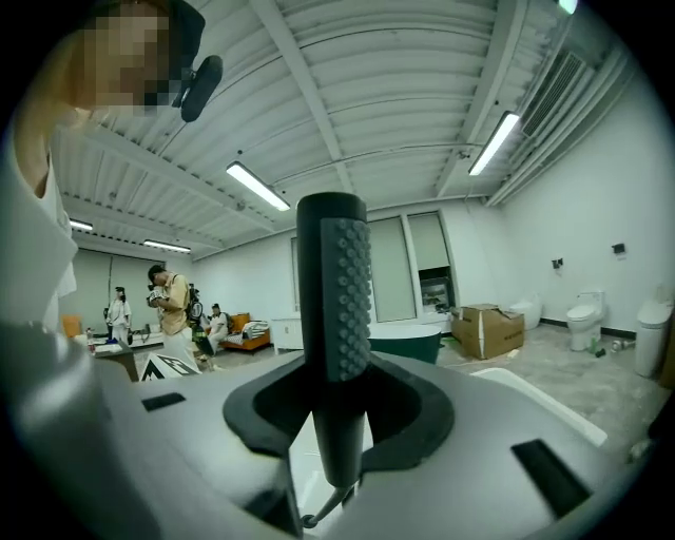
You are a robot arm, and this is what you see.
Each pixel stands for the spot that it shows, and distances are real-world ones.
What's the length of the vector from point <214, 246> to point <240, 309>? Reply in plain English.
Straight-line distance, point <214, 246> to point <240, 309>: 6.3 ft.

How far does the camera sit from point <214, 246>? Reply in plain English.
Relative to the camera, point <214, 246> sits at a depth of 12.2 ft.

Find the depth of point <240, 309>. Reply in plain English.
The range from the camera to point <240, 309> is 12.5 ft.

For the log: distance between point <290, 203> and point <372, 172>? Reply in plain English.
Measured point to point, point <290, 203> and point <372, 172> are 5.3 ft apart.

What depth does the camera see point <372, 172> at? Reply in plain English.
The image puts point <372, 172> at a depth of 7.5 ft.

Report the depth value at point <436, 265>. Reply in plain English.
The camera sees point <436, 265> at a depth of 9.8 ft.

